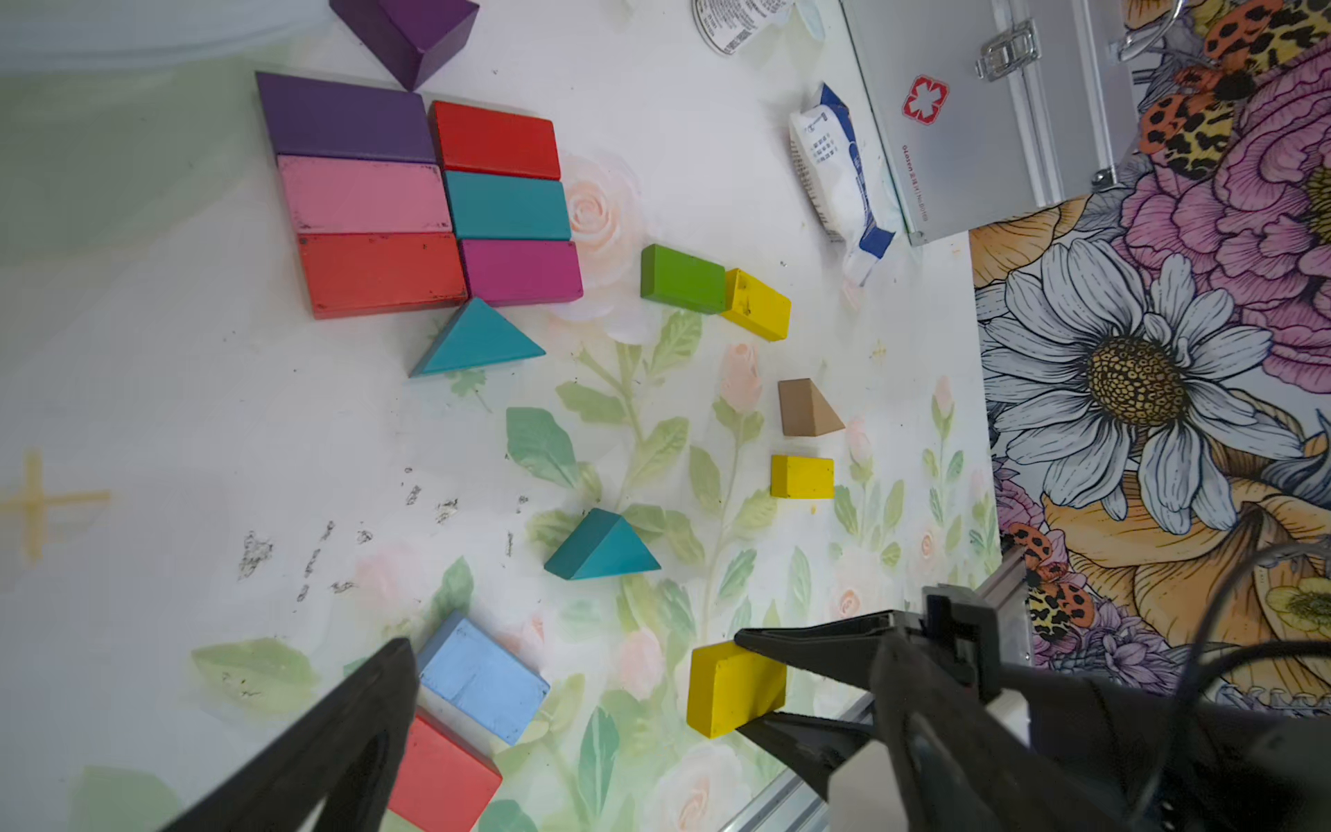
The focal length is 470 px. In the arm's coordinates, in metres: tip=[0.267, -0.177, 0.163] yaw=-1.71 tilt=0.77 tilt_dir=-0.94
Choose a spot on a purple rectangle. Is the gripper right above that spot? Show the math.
Purple rectangle: at (326, 119)
Going straight down, the gripper lands at: (462, 526)
Offset right in the picture ~ -0.058 m
Offset up in the picture ~ 0.163 m
Picture right, in the arm's axes = (cos(yaw), sin(yaw)) = (cos(-1.71), sin(-1.71)) = (-0.139, -0.990)
Picture up, in the arm's axes = (-sin(yaw), cos(yaw)) = (0.990, -0.139)
Move = offset right * picture right + offset up * picture up = -0.058 * (-0.139, -0.990) + 0.163 * (0.990, -0.139) = (0.169, 0.035) m
Target = tip + move = (0.267, -0.177) + (0.169, 0.035) = (0.436, -0.142) m
Distance to move = sqrt(0.169**2 + 0.035**2) = 0.173 m
Lined up (within 0.02 m)? 0.173 >= 0.02, so no
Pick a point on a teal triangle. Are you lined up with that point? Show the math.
Teal triangle: at (478, 339)
Going straight down, the gripper lands at: (462, 526)
Offset right in the picture ~ 0.000 m
Offset up in the picture ~ 0.082 m
Picture right, in the arm's axes = (cos(yaw), sin(yaw)) = (cos(-1.71), sin(-1.71)) = (-0.139, -0.990)
Picture up, in the arm's axes = (-sin(yaw), cos(yaw)) = (0.990, -0.139)
Move = offset right * picture right + offset up * picture up = 0.000 * (-0.139, -0.990) + 0.082 * (0.990, -0.139) = (0.081, -0.011) m
Target = tip + move = (0.267, -0.177) + (0.081, -0.011) = (0.348, -0.188) m
Distance to move = sqrt(0.081**2 + (-0.011)**2) = 0.082 m
Lined up (within 0.02 m)? 0.082 >= 0.02, so no
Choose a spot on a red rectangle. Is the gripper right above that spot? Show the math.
Red rectangle: at (367, 272)
Going straight down, the gripper lands at: (462, 526)
Offset right in the picture ~ -0.042 m
Offset up in the picture ~ 0.106 m
Picture right, in the arm's axes = (cos(yaw), sin(yaw)) = (cos(-1.71), sin(-1.71)) = (-0.139, -0.990)
Picture up, in the arm's axes = (-sin(yaw), cos(yaw)) = (0.990, -0.139)
Move = offset right * picture right + offset up * picture up = -0.042 * (-0.139, -0.990) + 0.106 * (0.990, -0.139) = (0.111, 0.027) m
Target = tip + move = (0.267, -0.177) + (0.111, 0.027) = (0.378, -0.150) m
Distance to move = sqrt(0.111**2 + 0.027**2) = 0.114 m
Lined up (within 0.02 m)? 0.114 >= 0.02, so no
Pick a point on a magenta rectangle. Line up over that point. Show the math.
Magenta rectangle: at (520, 272)
Going straight down, the gripper lands at: (462, 526)
Offset right in the picture ~ 0.024 m
Offset up in the picture ~ 0.118 m
Picture right, in the arm's axes = (cos(yaw), sin(yaw)) = (cos(-1.71), sin(-1.71)) = (-0.139, -0.990)
Picture up, in the arm's axes = (-sin(yaw), cos(yaw)) = (0.990, -0.139)
Move = offset right * picture right + offset up * picture up = 0.024 * (-0.139, -0.990) + 0.118 * (0.990, -0.139) = (0.113, -0.040) m
Target = tip + move = (0.267, -0.177) + (0.113, -0.040) = (0.380, -0.217) m
Distance to move = sqrt(0.113**2 + (-0.040)**2) = 0.120 m
Lined up before moving (within 0.02 m)? 0.120 >= 0.02, so no
